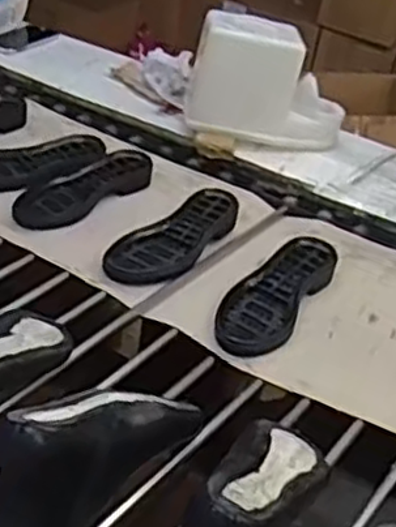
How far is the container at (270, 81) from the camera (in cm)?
133.1
